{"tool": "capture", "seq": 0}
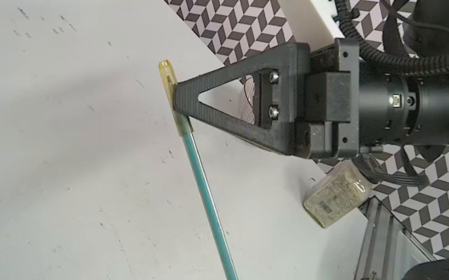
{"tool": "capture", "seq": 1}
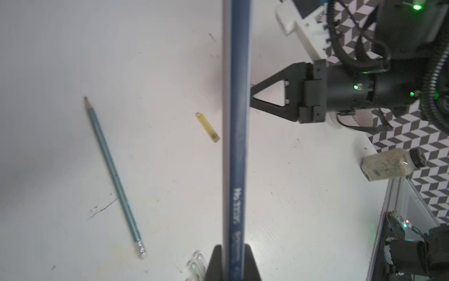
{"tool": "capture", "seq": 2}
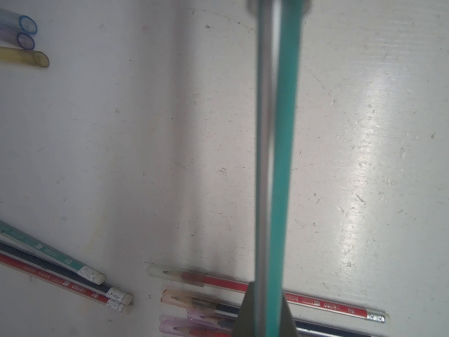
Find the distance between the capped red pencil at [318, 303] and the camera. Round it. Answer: About 14 centimeters
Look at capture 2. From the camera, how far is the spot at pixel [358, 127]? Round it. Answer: About 12 centimeters
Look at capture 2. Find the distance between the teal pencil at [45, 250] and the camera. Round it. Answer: About 19 centimeters
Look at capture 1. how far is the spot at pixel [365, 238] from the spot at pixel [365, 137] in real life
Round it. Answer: About 27 centimeters
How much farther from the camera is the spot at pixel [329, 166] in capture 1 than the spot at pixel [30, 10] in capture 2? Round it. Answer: 27 centimeters
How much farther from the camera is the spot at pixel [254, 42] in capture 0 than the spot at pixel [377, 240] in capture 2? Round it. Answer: 59 centimeters
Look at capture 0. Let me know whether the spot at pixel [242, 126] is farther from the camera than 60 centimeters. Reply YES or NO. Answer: NO
